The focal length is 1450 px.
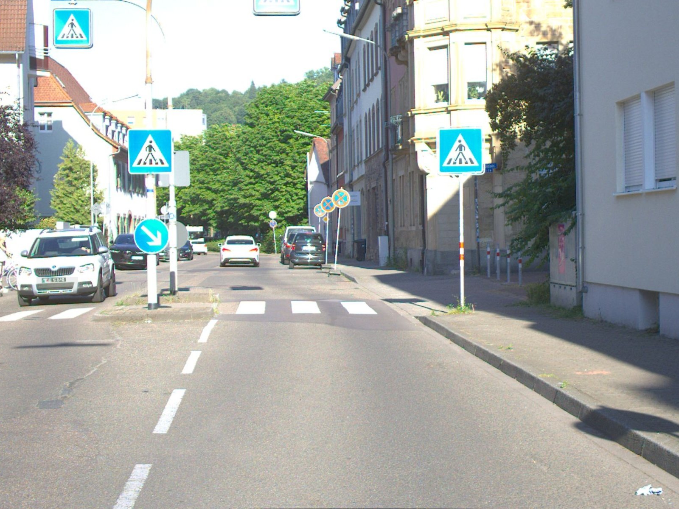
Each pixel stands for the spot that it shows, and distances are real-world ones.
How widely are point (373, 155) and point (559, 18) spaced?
3122 cm

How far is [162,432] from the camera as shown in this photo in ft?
35.9

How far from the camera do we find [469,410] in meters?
12.3

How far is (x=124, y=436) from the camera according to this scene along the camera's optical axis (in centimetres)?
1070

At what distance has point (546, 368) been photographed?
1472cm

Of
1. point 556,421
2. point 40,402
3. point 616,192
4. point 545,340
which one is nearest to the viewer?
point 556,421

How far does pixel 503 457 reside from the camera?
9768mm

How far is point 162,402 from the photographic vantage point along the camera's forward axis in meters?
12.8

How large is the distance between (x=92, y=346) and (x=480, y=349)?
515cm

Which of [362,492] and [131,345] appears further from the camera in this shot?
[131,345]

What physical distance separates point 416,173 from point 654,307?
1295 inches

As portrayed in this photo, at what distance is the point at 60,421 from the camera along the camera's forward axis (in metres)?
11.5

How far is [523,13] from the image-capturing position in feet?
138

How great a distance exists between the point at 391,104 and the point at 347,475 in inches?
2114

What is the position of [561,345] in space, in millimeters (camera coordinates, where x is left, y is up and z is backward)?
(-2701, -1094, -17648)

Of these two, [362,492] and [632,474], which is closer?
[362,492]

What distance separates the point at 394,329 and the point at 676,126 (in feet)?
19.5

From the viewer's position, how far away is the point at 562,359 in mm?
15850

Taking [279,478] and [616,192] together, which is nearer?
[279,478]

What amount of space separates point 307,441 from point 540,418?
2329mm

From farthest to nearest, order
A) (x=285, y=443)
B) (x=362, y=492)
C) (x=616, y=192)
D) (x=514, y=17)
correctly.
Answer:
(x=514, y=17), (x=616, y=192), (x=285, y=443), (x=362, y=492)

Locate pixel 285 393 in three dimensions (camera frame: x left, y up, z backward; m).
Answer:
(0.50, -1.28, -13.46)

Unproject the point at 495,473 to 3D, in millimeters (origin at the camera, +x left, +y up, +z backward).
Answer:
(-973, -1363, -9093)
